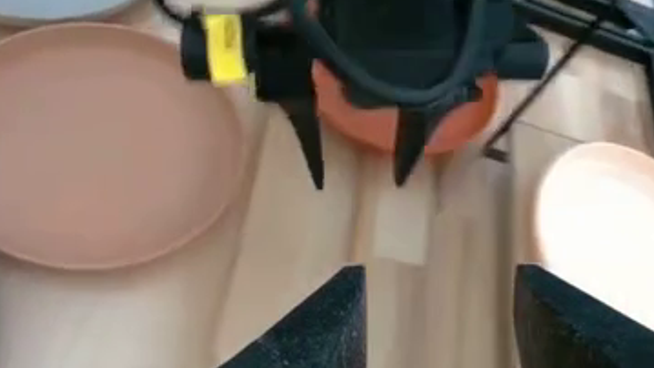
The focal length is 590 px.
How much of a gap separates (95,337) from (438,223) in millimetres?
248

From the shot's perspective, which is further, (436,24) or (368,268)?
(368,268)

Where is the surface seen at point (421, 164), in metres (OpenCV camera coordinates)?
(0.079, -0.016, 0.479)

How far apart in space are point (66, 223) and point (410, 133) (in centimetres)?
22.1

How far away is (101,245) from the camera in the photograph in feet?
1.255

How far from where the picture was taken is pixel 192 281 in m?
0.385

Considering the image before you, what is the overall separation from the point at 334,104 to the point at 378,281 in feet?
0.456

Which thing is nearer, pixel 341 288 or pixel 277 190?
pixel 341 288

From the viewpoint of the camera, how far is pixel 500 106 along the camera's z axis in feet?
1.757

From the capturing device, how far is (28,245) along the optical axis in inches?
14.61

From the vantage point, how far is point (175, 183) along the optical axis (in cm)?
41.5

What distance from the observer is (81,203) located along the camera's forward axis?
392 mm

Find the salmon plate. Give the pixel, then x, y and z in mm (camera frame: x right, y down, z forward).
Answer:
[86, 144], at (-159, -26, 412)

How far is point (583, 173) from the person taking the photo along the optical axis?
453 millimetres

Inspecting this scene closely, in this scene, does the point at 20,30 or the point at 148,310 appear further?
the point at 20,30

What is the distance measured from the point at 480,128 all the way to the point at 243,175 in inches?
7.81

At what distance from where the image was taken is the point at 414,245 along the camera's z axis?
0.440 metres

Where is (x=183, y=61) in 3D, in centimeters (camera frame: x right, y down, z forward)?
(-6.4, -5.6, 27.4)
